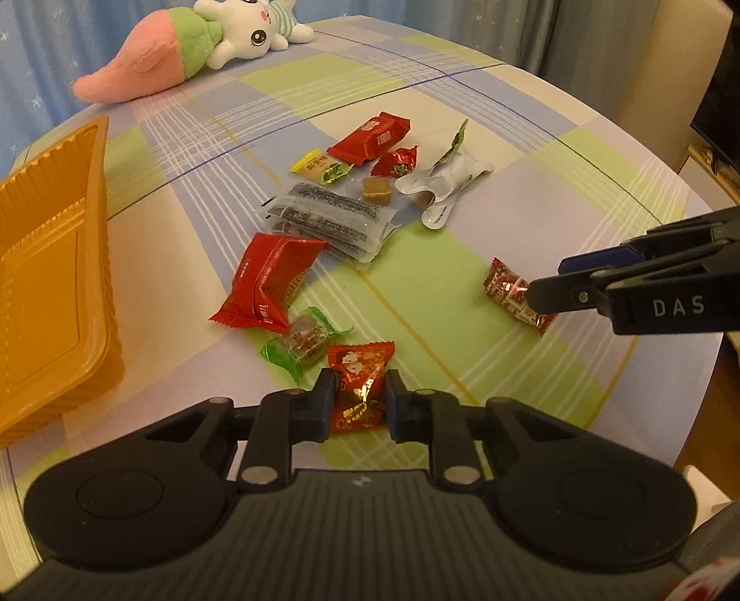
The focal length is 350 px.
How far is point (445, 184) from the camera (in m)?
0.230
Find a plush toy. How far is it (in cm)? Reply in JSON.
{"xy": [255, 26], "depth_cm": 38.2}
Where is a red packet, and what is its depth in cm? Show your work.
Location: (360, 364)
Opposite edges: (361, 344), (364, 428)
Span in pixels = √((364 - 361)² + (428 - 344)²) = 84 px
True span ≈ 4.0 cm
Depth = focal length · true span / span in pixels = 350 · 4.0 / 84 = 16.7 cm
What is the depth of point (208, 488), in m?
0.053
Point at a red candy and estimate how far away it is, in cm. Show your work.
Location: (276, 264)
Opposite edges: (247, 327), (290, 237)
Span in pixels = √((290 - 247)² + (327 - 237)²) = 100 px
True span ≈ 5.3 cm
Depth = focal length · true span / span in pixels = 350 · 5.3 / 100 = 18.6 cm
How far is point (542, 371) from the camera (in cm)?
17.6
